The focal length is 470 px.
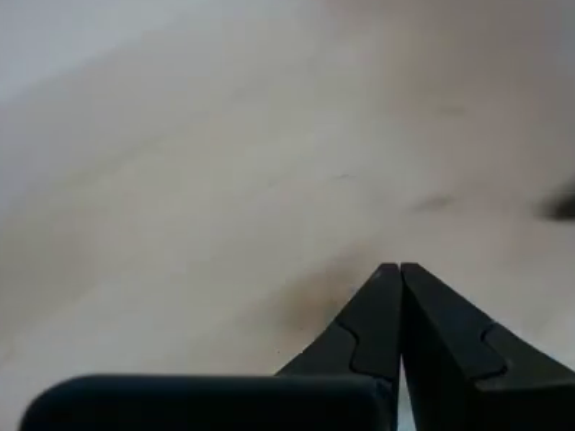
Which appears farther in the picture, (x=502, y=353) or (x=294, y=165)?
(x=294, y=165)

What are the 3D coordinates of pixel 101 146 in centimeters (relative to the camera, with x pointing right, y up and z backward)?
(-8.6, 3.2, -23.0)

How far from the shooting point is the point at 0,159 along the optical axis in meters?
0.228

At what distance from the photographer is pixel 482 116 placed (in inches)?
9.46

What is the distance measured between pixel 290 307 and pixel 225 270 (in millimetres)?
37

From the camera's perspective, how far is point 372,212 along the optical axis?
23.6 centimetres

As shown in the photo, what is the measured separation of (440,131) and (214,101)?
11.7 centimetres

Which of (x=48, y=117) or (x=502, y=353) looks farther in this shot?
(x=48, y=117)

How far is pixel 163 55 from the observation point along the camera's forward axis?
232 mm

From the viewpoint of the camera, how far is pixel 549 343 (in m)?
0.241

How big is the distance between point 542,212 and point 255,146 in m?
0.159

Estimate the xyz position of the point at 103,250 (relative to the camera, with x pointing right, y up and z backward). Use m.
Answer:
(-0.084, -0.016, -0.230)

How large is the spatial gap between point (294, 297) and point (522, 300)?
124 millimetres

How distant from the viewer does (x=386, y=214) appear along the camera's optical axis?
0.237m

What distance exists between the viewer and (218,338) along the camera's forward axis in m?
0.232

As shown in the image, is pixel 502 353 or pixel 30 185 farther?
pixel 30 185

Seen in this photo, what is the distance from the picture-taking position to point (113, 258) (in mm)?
230

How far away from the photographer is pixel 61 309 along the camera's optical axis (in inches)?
9.00

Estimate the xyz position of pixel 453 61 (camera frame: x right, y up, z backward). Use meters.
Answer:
(0.089, 0.083, -0.240)

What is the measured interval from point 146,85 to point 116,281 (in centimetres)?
9.3

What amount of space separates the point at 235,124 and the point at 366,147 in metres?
0.067
